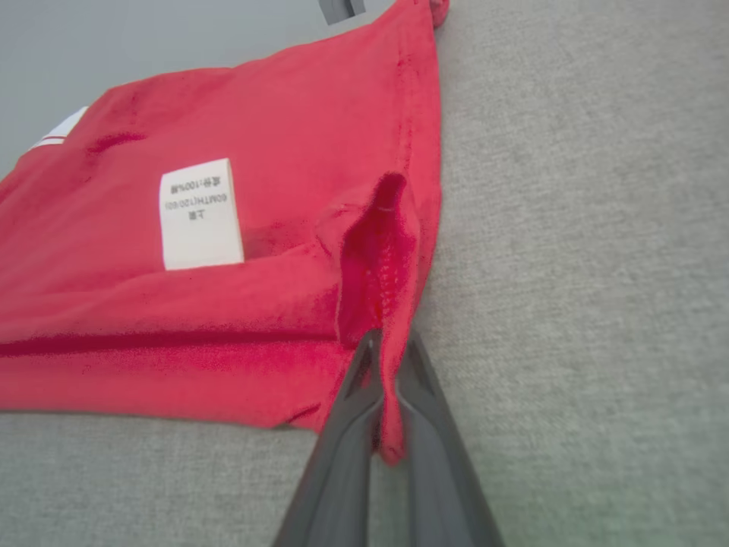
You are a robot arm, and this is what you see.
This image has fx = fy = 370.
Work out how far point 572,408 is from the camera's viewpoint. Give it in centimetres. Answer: 8.0cm or so.
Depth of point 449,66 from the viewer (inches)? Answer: That's 7.2in.
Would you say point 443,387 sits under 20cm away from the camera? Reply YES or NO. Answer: YES
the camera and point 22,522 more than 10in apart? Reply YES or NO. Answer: NO
